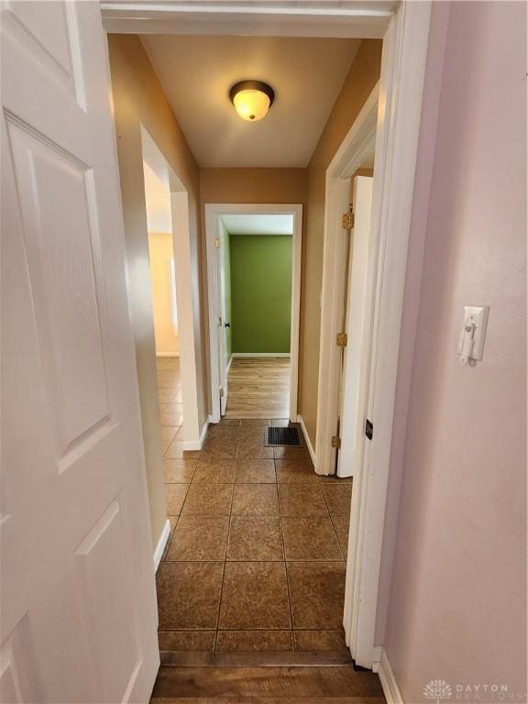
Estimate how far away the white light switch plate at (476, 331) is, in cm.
60.5
